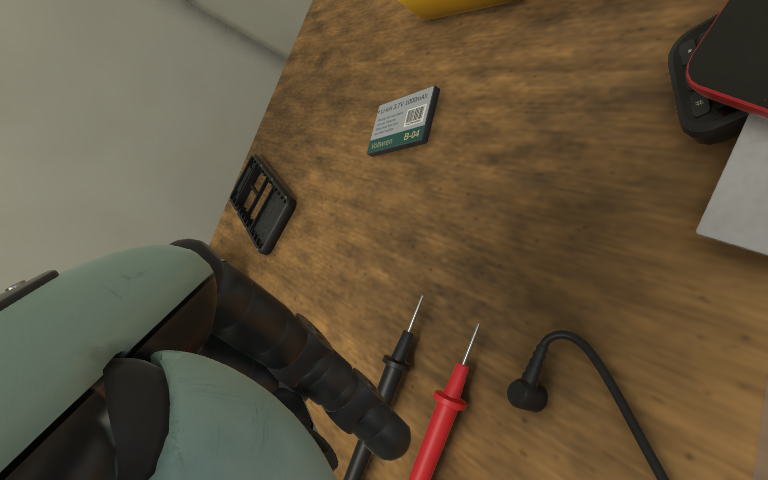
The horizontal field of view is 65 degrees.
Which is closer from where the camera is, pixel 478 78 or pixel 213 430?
pixel 213 430

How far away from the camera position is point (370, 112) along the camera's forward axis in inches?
15.37

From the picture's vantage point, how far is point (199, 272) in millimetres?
105

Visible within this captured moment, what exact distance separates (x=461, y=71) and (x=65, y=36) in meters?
0.953

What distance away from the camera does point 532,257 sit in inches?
9.61

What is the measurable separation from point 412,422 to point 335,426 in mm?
59

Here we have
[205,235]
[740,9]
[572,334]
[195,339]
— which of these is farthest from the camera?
[205,235]

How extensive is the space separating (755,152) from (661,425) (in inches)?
3.38

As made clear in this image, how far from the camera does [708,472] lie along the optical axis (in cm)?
16.9

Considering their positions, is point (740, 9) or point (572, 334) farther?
point (572, 334)

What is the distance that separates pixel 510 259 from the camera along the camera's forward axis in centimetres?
25.3

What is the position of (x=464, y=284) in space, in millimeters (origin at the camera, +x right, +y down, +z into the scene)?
(36, 20, 270)

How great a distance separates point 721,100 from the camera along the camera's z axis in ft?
0.594

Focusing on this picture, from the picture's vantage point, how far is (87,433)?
64 millimetres

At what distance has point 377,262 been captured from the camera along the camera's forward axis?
32.8 cm

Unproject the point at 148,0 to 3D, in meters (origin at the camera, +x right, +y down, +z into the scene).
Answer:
(-0.426, -0.434, 1.085)

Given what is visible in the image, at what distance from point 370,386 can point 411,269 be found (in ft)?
0.497

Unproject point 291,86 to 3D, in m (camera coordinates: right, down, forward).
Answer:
(-0.079, -0.132, 0.514)

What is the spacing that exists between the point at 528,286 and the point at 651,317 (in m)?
0.054

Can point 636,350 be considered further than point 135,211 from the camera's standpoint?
No

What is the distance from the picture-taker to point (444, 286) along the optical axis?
27.9 cm

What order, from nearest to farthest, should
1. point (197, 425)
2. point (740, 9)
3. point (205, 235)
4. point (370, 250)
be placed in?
point (197, 425), point (740, 9), point (370, 250), point (205, 235)

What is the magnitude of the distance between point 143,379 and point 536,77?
24.6 centimetres
